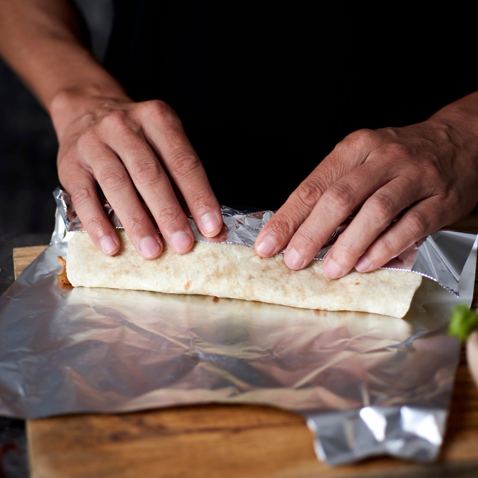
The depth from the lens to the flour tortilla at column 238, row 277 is 46.7 cm.
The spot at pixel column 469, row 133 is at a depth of 51.2 cm.
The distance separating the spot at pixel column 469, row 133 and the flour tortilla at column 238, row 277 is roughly 18.4 cm.
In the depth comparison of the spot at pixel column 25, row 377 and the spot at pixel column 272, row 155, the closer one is the spot at pixel column 25, row 377.
